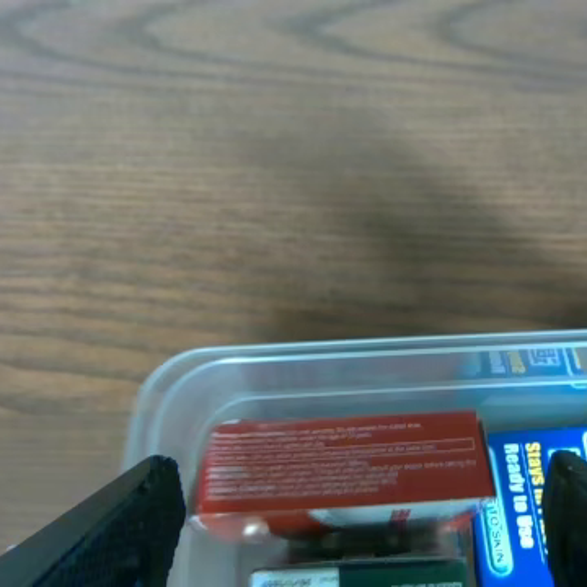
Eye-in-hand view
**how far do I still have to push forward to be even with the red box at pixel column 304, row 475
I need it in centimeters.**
4.5 centimeters

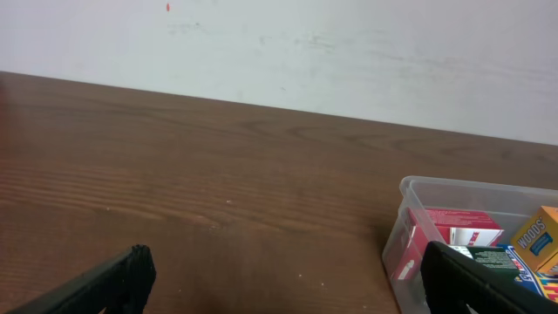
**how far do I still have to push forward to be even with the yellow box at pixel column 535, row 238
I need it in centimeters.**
14.9 centimeters

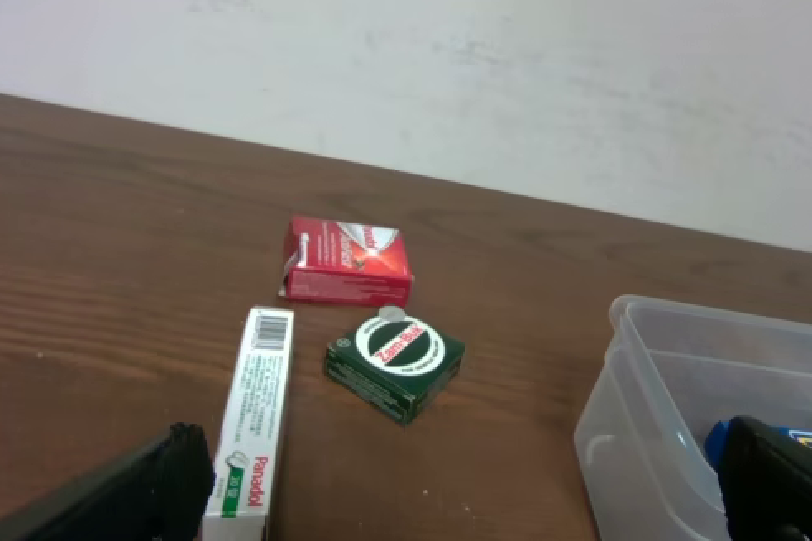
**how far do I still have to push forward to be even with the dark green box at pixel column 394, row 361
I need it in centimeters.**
18.9 centimeters

